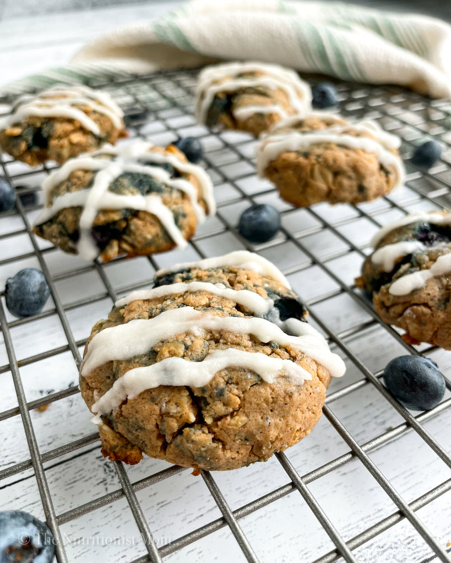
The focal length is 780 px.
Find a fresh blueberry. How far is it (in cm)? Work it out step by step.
Position in the image: (414, 381)
Edges: (387, 364), (441, 399)
Size in the image = √((441 − 387)² + (399 − 364)²) = 64 px
Actual size ≈ 1.6 cm
Depth = focal length × actual size / size in the image = 780 × 1.6 / 64 = 19.5 cm
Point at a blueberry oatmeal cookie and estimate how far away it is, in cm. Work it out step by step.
Position in the image: (206, 368)
Edges: (82, 395), (324, 338)
Size in the image = √((324 − 82)² + (395 − 338)²) = 249 px
Actual size ≈ 5.6 cm
Depth = focal length × actual size / size in the image = 780 × 5.6 / 249 = 17.5 cm
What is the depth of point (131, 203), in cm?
22.6
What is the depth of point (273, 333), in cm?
18.1
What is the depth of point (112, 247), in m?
0.229
